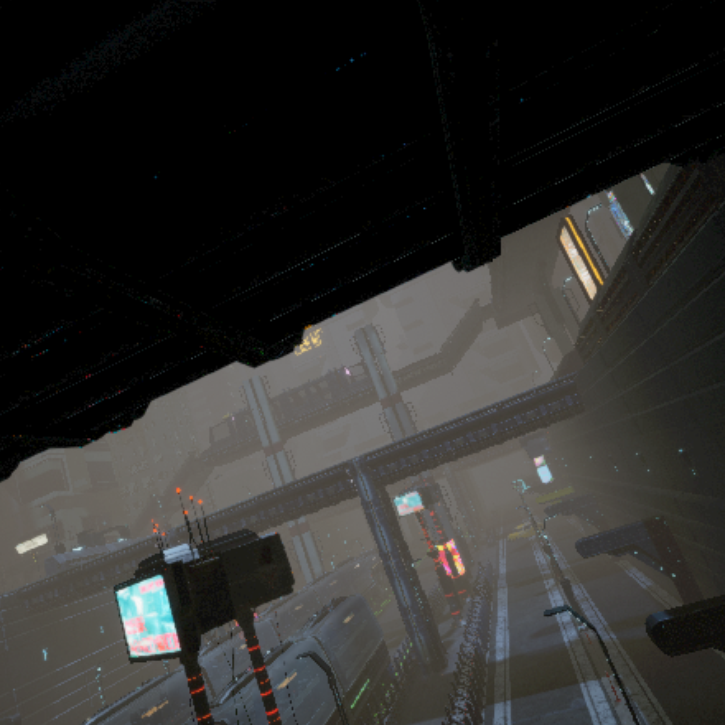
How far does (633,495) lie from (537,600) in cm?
1289

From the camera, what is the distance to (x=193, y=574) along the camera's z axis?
9.06 metres

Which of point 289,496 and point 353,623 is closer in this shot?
point 353,623

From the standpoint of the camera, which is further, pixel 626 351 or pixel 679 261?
pixel 626 351

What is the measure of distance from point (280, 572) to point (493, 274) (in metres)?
38.7

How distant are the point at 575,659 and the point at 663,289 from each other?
18354mm

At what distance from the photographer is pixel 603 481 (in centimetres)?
3368

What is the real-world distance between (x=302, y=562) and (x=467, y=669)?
31738 mm

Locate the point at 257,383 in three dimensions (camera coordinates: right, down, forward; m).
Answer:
(-12.10, 2.50, 58.80)

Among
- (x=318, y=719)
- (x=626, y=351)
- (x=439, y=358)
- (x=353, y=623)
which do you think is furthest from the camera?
(x=439, y=358)

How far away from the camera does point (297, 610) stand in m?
36.2

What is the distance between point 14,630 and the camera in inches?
1316

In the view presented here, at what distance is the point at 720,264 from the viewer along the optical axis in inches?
417

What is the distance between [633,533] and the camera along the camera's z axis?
2255 cm

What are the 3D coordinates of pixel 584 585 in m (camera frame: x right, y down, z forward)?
(14.27, 14.71, 35.09)

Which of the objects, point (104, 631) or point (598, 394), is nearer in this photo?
point (598, 394)

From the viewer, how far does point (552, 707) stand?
65.6 feet

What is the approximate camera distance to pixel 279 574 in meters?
12.0

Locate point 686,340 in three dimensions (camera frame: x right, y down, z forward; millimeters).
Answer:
(7650, -474, 13327)

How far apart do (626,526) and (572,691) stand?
6.88 metres

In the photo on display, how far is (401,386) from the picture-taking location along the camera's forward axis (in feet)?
189

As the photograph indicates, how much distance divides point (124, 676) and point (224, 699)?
31.9m

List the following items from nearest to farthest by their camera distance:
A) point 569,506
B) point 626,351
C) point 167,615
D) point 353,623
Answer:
point 167,615 → point 626,351 → point 353,623 → point 569,506
